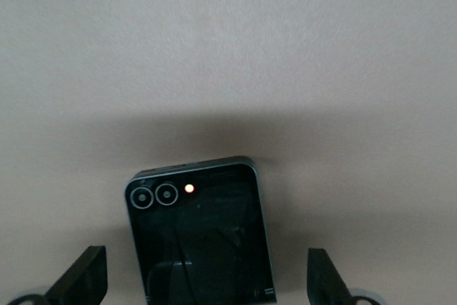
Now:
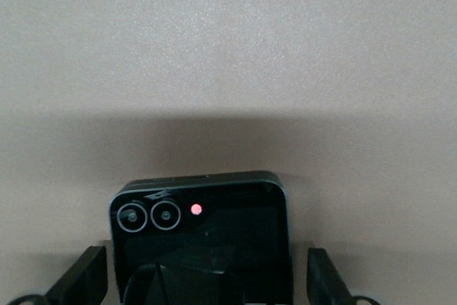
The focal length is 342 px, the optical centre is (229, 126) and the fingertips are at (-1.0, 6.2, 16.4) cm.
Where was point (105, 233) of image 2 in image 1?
[123, 211]
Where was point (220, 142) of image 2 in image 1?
[205, 136]
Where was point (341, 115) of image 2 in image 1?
[300, 109]
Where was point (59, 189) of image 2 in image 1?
[85, 180]
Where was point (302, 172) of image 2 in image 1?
[271, 155]
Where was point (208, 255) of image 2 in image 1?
[200, 223]
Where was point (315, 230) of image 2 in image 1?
[285, 199]
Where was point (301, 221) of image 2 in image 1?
[273, 193]
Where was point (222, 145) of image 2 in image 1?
[208, 138]
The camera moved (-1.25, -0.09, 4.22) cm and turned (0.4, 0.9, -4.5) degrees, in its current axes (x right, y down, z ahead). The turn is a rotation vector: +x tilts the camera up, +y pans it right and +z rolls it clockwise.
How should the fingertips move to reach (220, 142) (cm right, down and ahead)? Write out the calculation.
Same point in image 1: (205, 136)
Lens distortion: small
With the camera's turn undone = (205, 136) rotated by (-0.4, -0.9, 4.5) degrees = (199, 136)
Disparity in x = 199 - 220 = -21 px
Pixels from centre = 199 - 229 = -30 px
Depth = (focal length * move right - pixels from centre * move ahead) / disparity = (342 * (-1.25) - (-30) * 4.22) / (-21) = (-427.5 - (-126.6)) / (-21) = -300.9 / (-21) = 14.3 cm
Right of the camera = (x - centre x) * depth / focal length = (220 - 229) * 14.3 / 342 = -0.4 cm
Down from the camera = (y - centre y) * depth / focal length = (142 - 126) * 14.3 / 342 = 0.7 cm
From the fingertips = (right, down, depth) - fingertips = (-0.4, 0.7, 14.3) - (-1.0, 6.2, 16.4) = (0.6, -5.5, -2.1) cm
Between the fingers? no
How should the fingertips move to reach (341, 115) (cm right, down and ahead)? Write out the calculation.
Same point in image 1: (300, 109)
Lens distortion: small
With the camera's turn undone = (300, 109) rotated by (-0.4, -0.9, 4.5) degrees = (295, 117)
Disparity in x = 295 - 341 = -46 px
Pixels from centre = 295 - 229 = 66 px
Depth = (focal length * move right - pixels from centre * move ahead) / disparity = (342 * (-1.25) - 66 * 4.22) / (-46) = (-427.5 - 278.52) / (-46) = -706.02 / (-46) = 15.3 cm
Right of the camera = (x - centre x) * depth / focal length = (341 - 229) * 15.3 / 342 = 5.0 cm
Down from the camera = (y - centre y) * depth / focal length = (115 - 126) * 15.3 / 342 = -0.5 cm
From the fingertips = (right, down, depth) - fingertips = (5.0, -0.5, 15.3) - (-1.0, 6.2, 16.4) = (6.0, -6.7, -1.1) cm
Between the fingers? no
